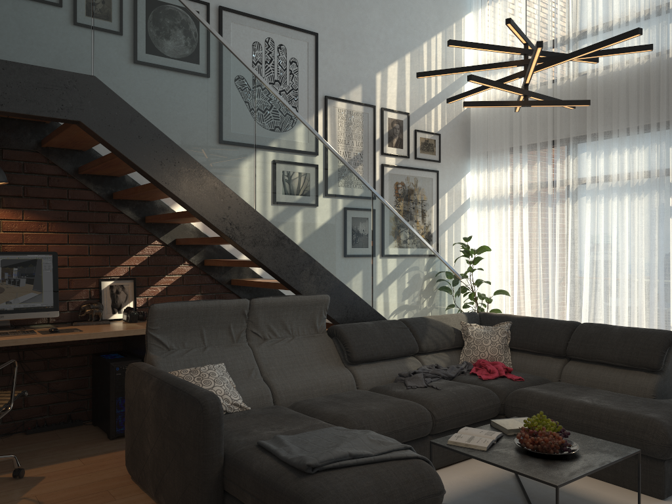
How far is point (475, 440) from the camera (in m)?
2.89
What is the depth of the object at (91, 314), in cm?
427.9
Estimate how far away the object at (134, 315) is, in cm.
444.2
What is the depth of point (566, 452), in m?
2.75
